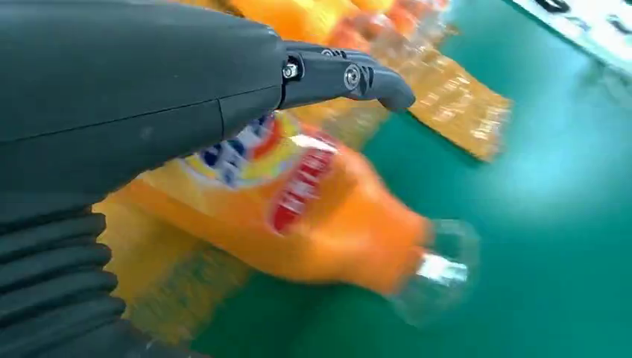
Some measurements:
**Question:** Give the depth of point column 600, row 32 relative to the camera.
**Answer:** About 53.8 centimetres.

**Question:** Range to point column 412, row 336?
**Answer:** About 19.6 centimetres.

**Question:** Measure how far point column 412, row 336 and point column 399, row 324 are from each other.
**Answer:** Best guess: 1.0 centimetres.

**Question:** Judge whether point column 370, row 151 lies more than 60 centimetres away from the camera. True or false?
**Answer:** false

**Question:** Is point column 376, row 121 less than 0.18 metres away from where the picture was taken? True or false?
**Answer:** false

